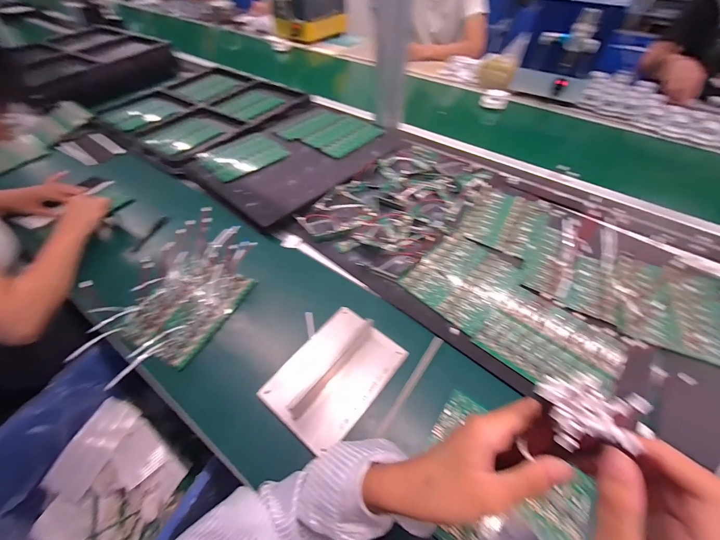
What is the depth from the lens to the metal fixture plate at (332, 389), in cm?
46.8
